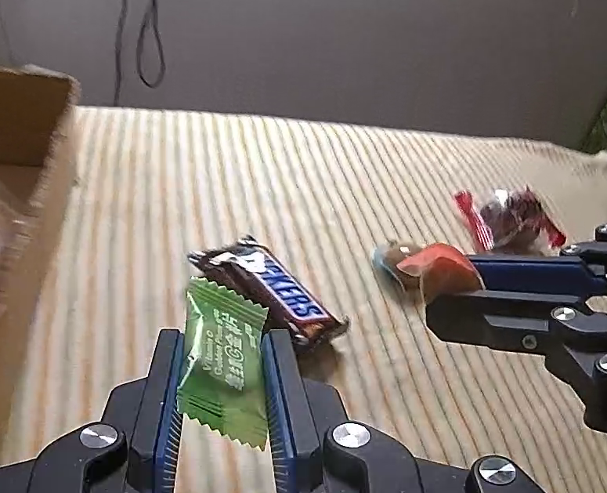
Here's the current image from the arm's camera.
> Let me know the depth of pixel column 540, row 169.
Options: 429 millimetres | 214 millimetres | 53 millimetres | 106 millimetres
429 millimetres
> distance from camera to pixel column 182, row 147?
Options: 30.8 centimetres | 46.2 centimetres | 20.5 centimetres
30.8 centimetres
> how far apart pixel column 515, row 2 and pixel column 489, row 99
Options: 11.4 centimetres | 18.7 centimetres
18.7 centimetres
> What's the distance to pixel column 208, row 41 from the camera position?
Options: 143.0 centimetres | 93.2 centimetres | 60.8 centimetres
60.8 centimetres
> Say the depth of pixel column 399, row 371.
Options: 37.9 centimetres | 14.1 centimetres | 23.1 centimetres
23.1 centimetres
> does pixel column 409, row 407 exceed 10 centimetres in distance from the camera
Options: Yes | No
Yes
